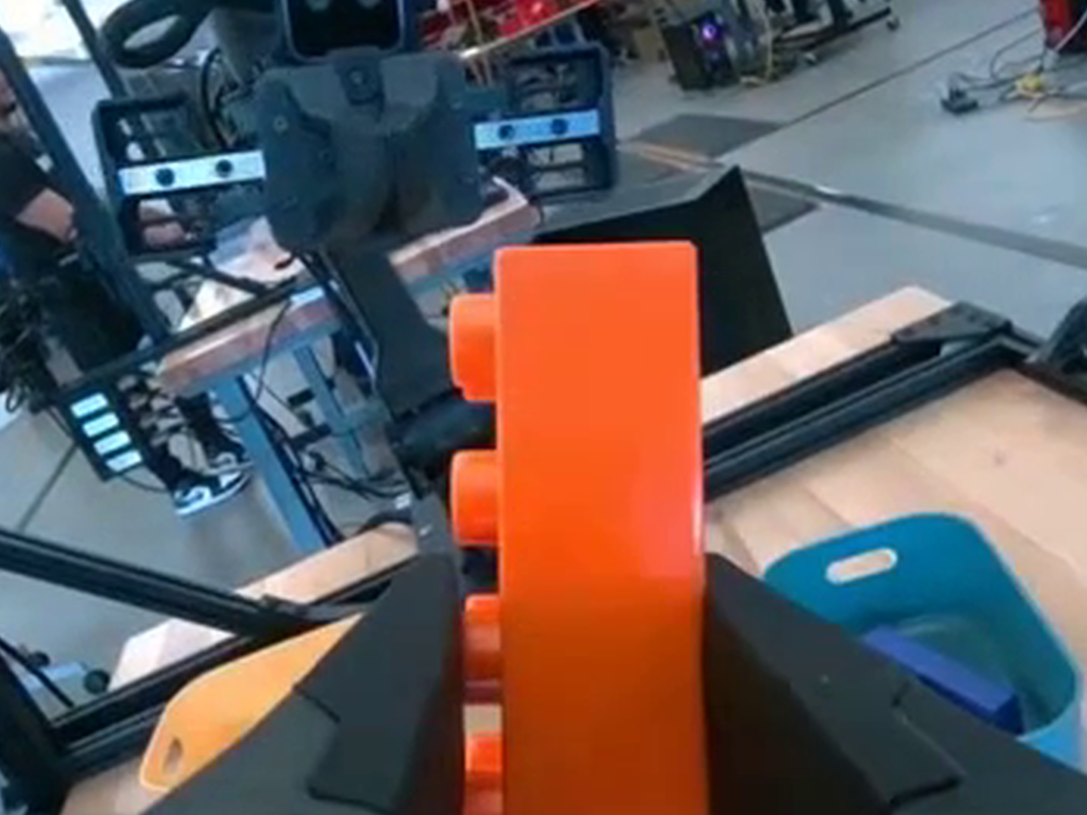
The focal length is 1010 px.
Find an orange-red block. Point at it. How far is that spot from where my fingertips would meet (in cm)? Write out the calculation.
Where the fingertips would meet: at (585, 602), depth ≈ 10.9 cm
Orange-red block: at (582, 579), depth ≈ 9.9 cm
Forward = object depth - fingertip depth = 9.9 - 10.9 = -1.0 cm
Right of the fingertips ≈ -0.1 cm
Down from the fingertips ≈ -0.4 cm
Straight-line distance = sqrt(forward^2 + right^2 + down^2) = sqrt((-1.0)^2 + (-0.1)^2 + (-0.4)^2) = 1.1 cm
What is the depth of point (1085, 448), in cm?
57.0
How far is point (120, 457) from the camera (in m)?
1.982
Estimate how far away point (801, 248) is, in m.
3.517
